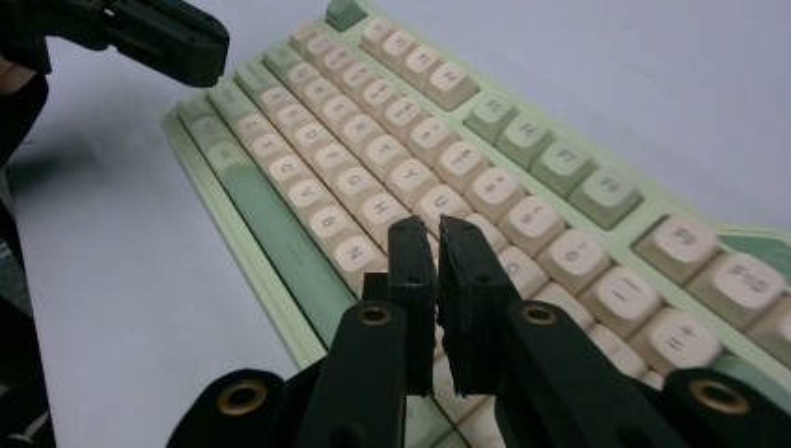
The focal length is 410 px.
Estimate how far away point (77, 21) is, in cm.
15.4
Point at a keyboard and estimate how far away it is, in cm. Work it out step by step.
Position in the image: (353, 133)
Endpoints: (185, 168), (712, 219)
Apparent size = sqrt((712 - 185)**2 + (219 - 168)**2) = 529 px
True size ~ 22.5 cm
Depth = focal length * true size / apparent size = 410 * 22.5 / 529 = 17.4 cm
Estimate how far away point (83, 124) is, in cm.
27.2
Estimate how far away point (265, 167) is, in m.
0.187
